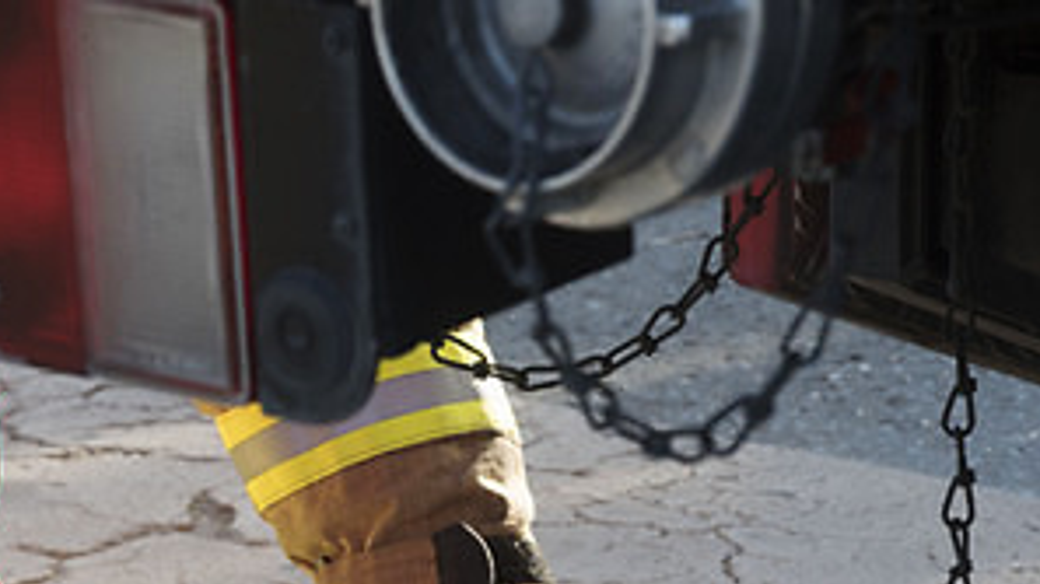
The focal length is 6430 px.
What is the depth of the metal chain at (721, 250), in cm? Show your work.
Edge pixels: (512, 144), (829, 345)
Physical size ~ 17.8 cm
Size in pixels = sqrt((829 - 512)**2 + (345 - 144)**2) = 375 px
Depth = focal length * physical size / size in pixels = 6430 * 17.8 / 375 = 305.2 cm
